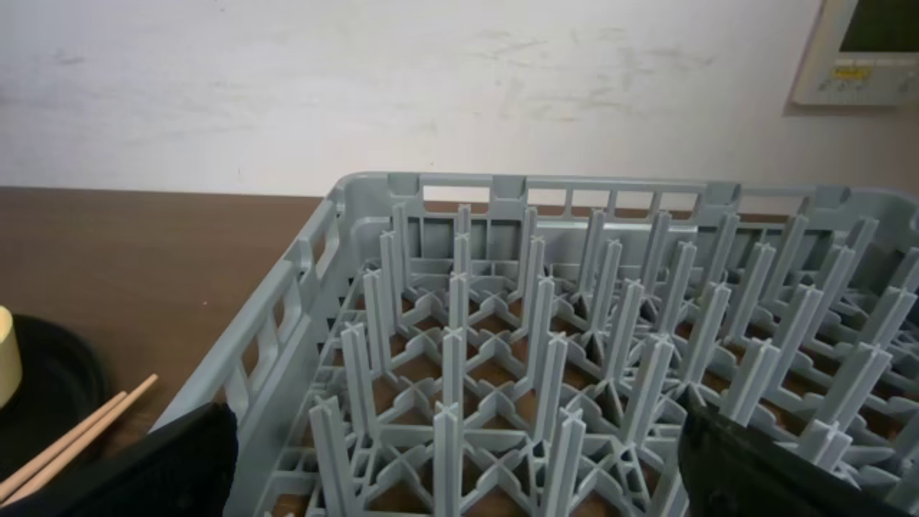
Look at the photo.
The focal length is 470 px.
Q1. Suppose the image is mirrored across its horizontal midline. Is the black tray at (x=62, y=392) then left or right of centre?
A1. left

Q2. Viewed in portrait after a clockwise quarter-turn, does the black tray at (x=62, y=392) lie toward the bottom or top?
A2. top

